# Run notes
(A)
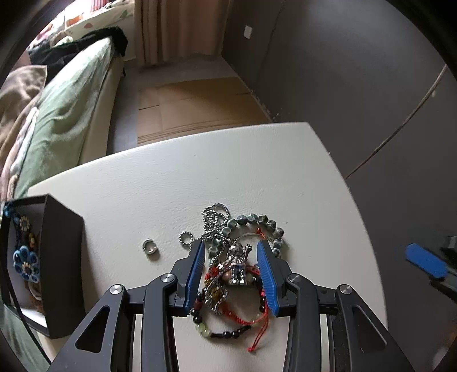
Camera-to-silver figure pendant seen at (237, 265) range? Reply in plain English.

Somewhere near 0.127m.

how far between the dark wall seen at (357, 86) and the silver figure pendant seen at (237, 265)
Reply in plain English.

Looks like 0.596m.

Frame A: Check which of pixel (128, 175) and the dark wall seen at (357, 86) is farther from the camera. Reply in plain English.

The dark wall seen at (357, 86), by depth.

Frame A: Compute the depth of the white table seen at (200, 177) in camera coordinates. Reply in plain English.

0.169m.

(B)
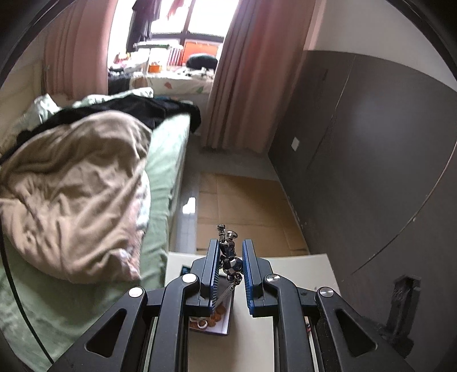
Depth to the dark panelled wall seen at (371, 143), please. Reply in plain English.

The dark panelled wall seen at (371, 143) sits about 0.590m away.

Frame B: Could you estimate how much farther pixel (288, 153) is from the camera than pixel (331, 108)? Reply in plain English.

Looks like 0.511m.

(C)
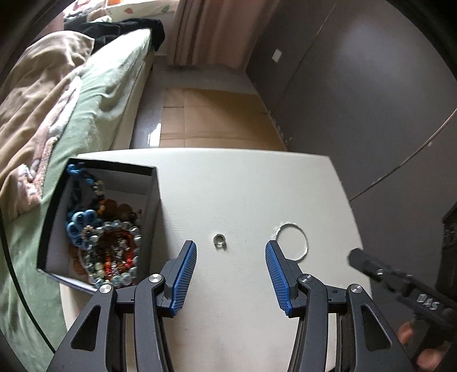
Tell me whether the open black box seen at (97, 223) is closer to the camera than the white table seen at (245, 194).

yep

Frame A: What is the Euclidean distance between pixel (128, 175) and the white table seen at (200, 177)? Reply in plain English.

approx 0.077m

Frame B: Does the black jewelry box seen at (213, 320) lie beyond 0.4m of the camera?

nope

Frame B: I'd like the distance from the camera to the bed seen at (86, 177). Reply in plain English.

Roughly 0.351m from the viewpoint.

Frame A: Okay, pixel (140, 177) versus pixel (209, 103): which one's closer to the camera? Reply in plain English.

Should be pixel (140, 177).

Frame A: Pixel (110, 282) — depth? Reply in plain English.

Looks like 0.116m.

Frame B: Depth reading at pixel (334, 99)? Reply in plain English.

About 0.815m from the camera.

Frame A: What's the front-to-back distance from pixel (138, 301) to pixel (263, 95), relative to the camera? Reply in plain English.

It's 0.795m deeper.

